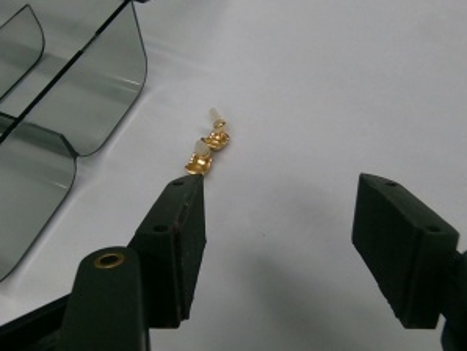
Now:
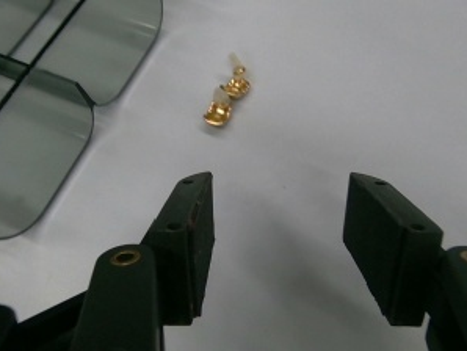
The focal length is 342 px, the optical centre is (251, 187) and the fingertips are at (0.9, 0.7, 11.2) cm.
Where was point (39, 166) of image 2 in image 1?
[18, 217]
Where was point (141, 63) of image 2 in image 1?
[125, 117]
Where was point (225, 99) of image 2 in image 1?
[206, 151]
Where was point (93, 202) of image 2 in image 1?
[71, 253]
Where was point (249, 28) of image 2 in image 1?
[229, 86]
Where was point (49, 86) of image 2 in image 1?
[34, 138]
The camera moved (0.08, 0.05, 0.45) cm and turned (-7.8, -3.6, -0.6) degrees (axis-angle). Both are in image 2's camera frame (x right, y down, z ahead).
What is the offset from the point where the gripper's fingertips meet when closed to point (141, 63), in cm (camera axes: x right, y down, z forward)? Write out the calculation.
Match in image 1: (125, 117)
Lens distortion: small
With the camera's turn undone = (125, 117) rotated by (7.8, 3.6, 0.6) degrees = (146, 68)
Disparity in x = 146 - 141 = 5 px, too small to triangulate
Depth by eye ≈ 15.6 cm
Right of the camera = (x - centre x) · depth / focal length = (141 - 251) · 15.6 / 342 = -5.0 cm
Down from the camera = (y - centre y) · depth / focal length = (63 - 187) · 15.6 / 342 = -5.7 cm
From the fingertips = (right, down, depth) - fingertips = (-5.0, -5.7, 15.6) - (0.9, 0.7, 11.2) = (-5.9, -6.4, 4.4) cm
Between the fingers? no
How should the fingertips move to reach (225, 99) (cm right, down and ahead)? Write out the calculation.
Match in image 1: (206, 151)
Lens distortion: small
With the camera's turn undone = (206, 151) rotated by (7.8, 3.6, 0.6) degrees = (228, 103)
Disparity in y = 103 - 99 = 4 px, too small to triangulate
Depth by eye ≈ 14.8 cm
Right of the camera = (x - centre x) · depth / focal length = (225 - 251) · 14.8 / 342 = -1.1 cm
Down from the camera = (y - centre y) · depth / focal length = (99 - 187) · 14.8 / 342 = -3.8 cm
From the fingertips = (right, down, depth) - fingertips = (-1.1, -3.8, 14.8) - (0.9, 0.7, 11.2) = (-2.0, -4.5, 3.6) cm
Between the fingers? no
